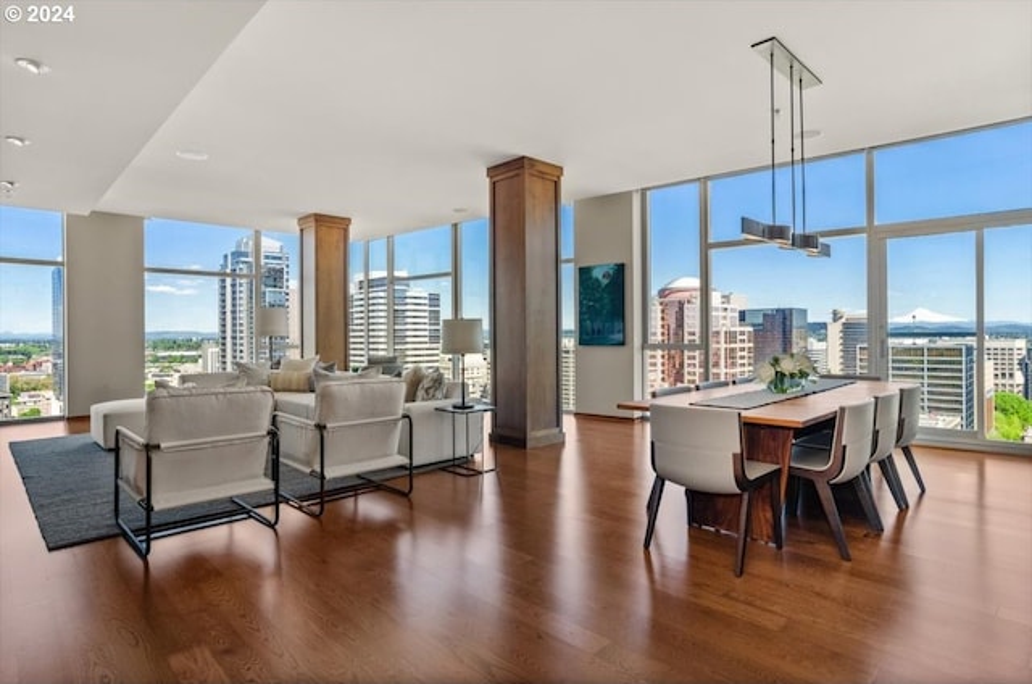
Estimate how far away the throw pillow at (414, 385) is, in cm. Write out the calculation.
Edges: (419, 366), (405, 402)
Physical span: about 34.8 cm
Span in pixels = sqrt((419 - 405)^2 + (402 - 366)^2) = 39 px
Focal length: about 590 px
Distance = focal length * physical span / span in pixels = 590 * 34.8 / 39 = 526.5 cm
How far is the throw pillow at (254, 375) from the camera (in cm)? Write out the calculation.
Edges: (234, 368), (270, 370)
Physical span: about 37.0 cm
Span in pixels = sqrt((270 - 234)^2 + (370 - 368)^2) = 36 px
Distance = focal length * physical span / span in pixels = 590 * 37.0 / 36 = 606.4 cm
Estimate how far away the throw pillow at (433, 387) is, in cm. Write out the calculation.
Edges: (431, 368), (431, 400)
Physical span: about 28.1 cm
Span in pixels = 400 - 368 = 32 px
Distance = focal length * physical span / span in pixels = 590 * 28.1 / 32 = 518.1 cm
